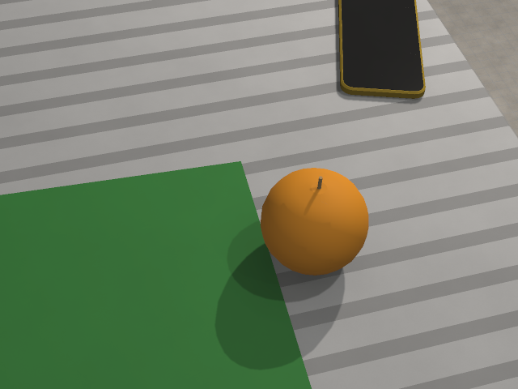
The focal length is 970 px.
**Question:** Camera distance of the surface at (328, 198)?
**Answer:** 25.2 inches

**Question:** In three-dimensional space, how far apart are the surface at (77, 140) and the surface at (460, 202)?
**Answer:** 11.9 inches

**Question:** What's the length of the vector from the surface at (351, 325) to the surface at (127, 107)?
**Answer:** 10.5 inches

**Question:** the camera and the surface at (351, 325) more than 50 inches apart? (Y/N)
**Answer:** N

